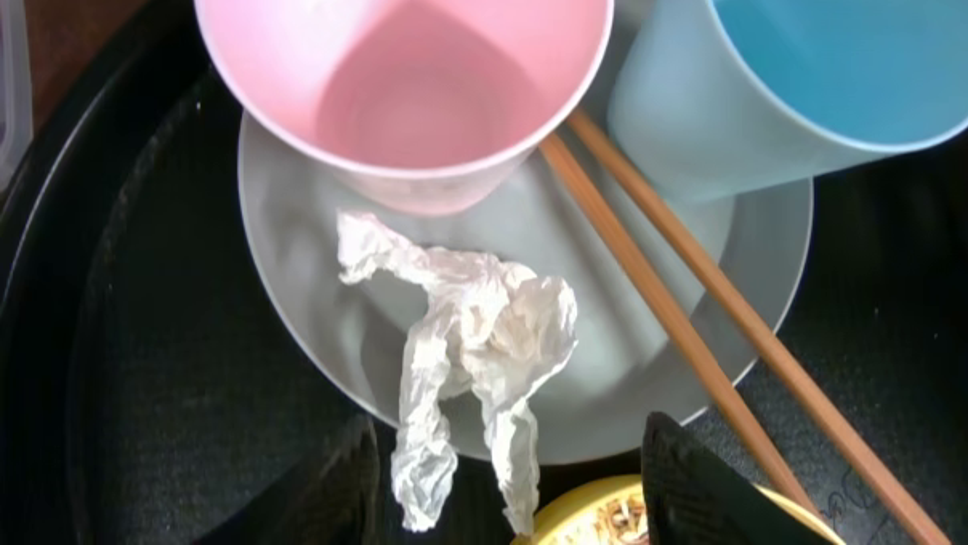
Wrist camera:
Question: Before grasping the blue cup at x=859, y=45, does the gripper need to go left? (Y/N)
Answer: N.

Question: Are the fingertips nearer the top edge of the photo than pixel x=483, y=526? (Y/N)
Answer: Y.

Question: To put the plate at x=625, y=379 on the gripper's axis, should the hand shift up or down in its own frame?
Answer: Down.

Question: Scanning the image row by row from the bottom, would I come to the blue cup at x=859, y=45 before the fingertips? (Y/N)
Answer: N.

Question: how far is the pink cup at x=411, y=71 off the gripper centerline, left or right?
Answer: 3.5 centimeters to the left.

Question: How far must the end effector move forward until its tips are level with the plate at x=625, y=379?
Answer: 7.2 centimeters.

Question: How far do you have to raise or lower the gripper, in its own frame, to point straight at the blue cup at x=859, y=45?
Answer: 6.2 centimeters up.

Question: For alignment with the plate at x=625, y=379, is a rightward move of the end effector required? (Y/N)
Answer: Y.

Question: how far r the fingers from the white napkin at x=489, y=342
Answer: 4.8 centimeters.

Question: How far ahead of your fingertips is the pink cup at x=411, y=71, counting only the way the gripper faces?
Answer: 11.9 centimeters.

